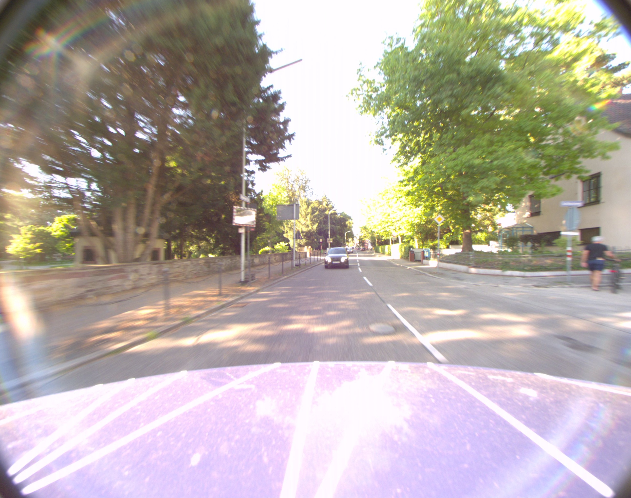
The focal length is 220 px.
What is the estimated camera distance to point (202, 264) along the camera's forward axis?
36.1 feet

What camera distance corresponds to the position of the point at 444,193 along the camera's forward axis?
15360mm

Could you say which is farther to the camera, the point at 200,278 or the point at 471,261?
the point at 471,261

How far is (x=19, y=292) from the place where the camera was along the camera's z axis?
16.7 ft

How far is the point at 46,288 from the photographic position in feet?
18.1

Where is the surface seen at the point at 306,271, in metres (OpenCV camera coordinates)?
(-0.73, 1.45, 15.88)

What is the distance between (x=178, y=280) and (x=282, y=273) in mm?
5543

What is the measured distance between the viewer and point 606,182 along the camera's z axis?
41.1 feet

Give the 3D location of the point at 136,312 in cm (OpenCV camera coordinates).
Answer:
(-462, 155, 566)

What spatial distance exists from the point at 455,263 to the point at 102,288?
17.0 m

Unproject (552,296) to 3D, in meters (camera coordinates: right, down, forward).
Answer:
(7.44, 1.43, 6.98)

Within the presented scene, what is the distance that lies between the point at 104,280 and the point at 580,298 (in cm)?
1439

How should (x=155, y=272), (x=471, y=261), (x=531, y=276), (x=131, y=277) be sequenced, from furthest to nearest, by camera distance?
(x=471, y=261), (x=531, y=276), (x=155, y=272), (x=131, y=277)

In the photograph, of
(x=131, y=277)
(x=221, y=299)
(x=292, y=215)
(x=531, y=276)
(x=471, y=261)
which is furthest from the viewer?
(x=292, y=215)

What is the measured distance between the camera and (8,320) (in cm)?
491

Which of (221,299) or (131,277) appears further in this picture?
(131,277)

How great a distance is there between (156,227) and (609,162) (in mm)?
23673

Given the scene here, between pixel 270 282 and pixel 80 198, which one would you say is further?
pixel 270 282

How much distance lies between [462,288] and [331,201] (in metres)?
59.4

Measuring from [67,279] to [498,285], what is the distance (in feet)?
48.9

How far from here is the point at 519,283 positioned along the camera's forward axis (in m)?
9.44

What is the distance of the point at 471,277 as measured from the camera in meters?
11.3

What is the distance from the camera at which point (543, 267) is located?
9948 millimetres
